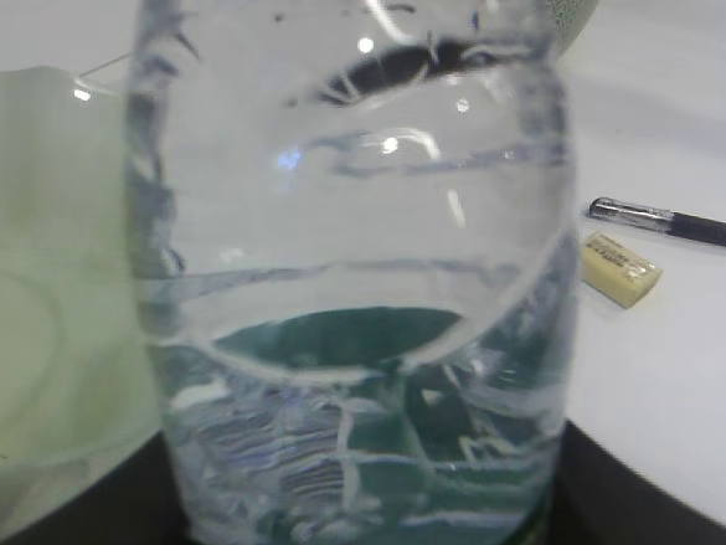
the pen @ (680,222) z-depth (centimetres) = 30
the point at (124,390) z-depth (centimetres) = 20
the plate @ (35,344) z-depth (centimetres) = 22
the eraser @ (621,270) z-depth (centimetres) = 26
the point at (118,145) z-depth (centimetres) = 25
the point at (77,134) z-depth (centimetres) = 25
